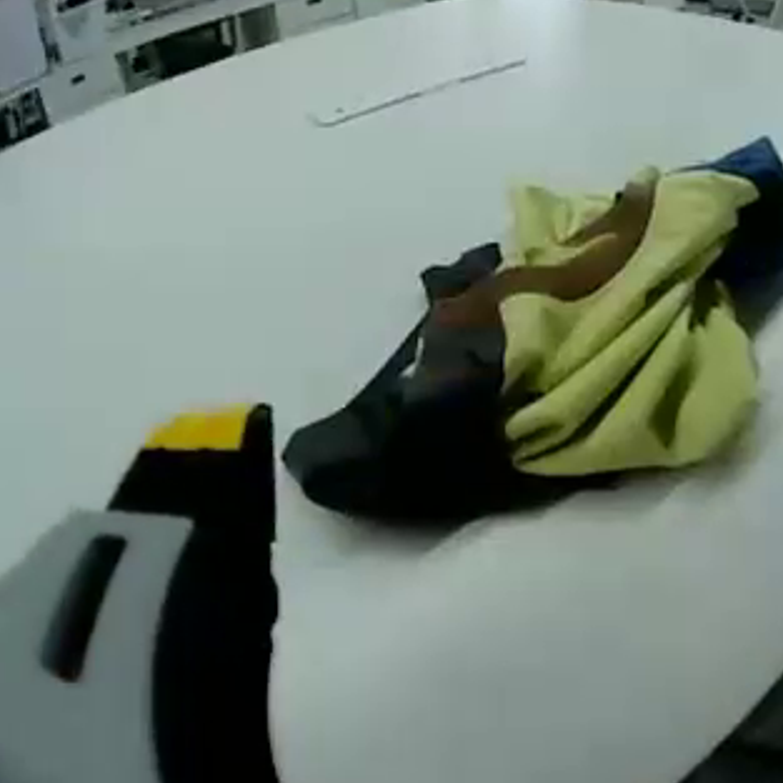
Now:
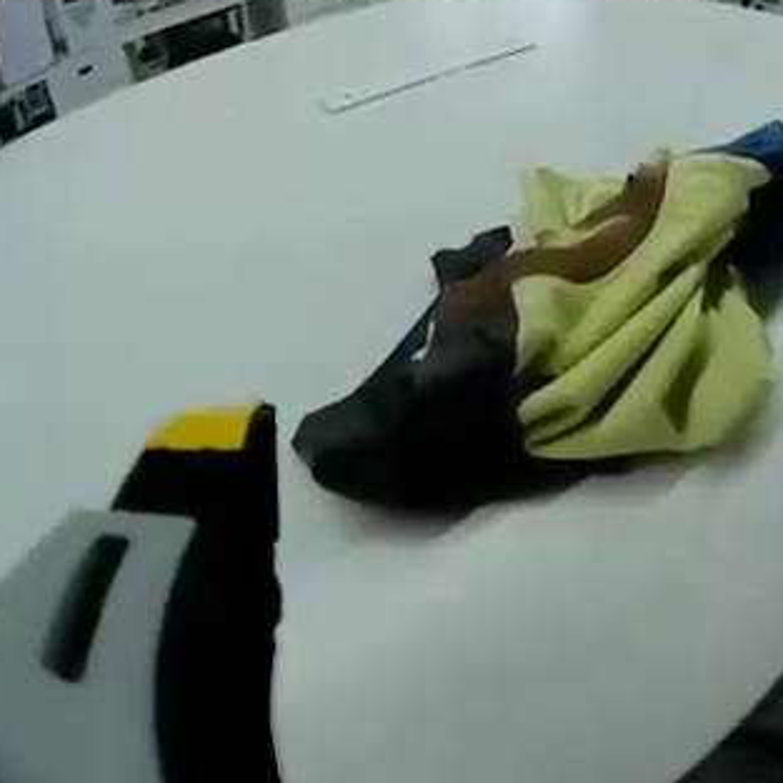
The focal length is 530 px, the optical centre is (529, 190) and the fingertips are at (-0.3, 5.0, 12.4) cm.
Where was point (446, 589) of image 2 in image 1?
[439, 599]
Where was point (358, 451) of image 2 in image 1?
[349, 467]
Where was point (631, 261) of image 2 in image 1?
[618, 279]
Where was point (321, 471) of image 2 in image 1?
[311, 486]
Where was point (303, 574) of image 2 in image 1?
[299, 579]
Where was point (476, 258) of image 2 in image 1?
[465, 275]
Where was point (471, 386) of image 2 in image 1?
[459, 403]
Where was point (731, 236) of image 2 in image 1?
[718, 253]
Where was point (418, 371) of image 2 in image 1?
[408, 388]
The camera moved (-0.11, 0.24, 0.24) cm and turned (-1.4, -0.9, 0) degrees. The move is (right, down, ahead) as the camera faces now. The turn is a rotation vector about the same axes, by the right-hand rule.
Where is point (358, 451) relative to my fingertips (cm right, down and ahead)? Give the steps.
Match in image 1: (349, 467)
Lens distortion: too large to triangulate
Depth by eye: about 17.0 cm
Right of the camera: about -6.2 cm
Down from the camera: about 9.6 cm
From the fingertips = (right, down, depth) - fingertips = (-6.2, 9.6, 17.0) - (-0.3, 5.0, 12.4) = (-5.9, 4.6, 4.6) cm
Between the fingers? no
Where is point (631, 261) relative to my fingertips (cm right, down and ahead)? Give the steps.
Match in image 1: (618, 279)
Lens distortion: small
Without the rotation = (618, 279) rotated by (1.4, 0.9, 0) degrees = (626, 266)
Parallax in x = 626 - 631 = -5 px, too small to triangulate
Depth by eye: about 22.4 cm
Right of the camera = (x - centre x) * depth / focal length = (631 - 529) * 22.4 / 530 = 4.3 cm
Down from the camera = (y - centre y) * depth / focal length = (261 - 190) * 22.4 / 530 = 3.0 cm
From the fingertips = (right, down, depth) - fingertips = (4.3, 3.0, 22.4) - (-0.3, 5.0, 12.4) = (4.6, -2.0, 10.0) cm
Between the fingers? no
